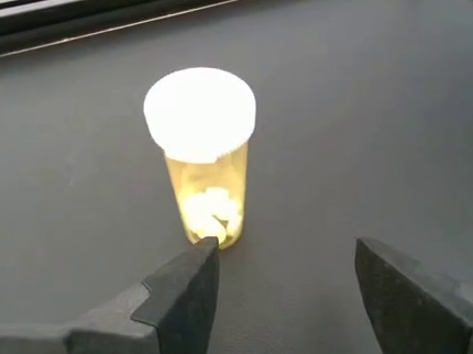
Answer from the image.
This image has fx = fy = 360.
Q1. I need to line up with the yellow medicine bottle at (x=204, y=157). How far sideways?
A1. left by 2.2 cm

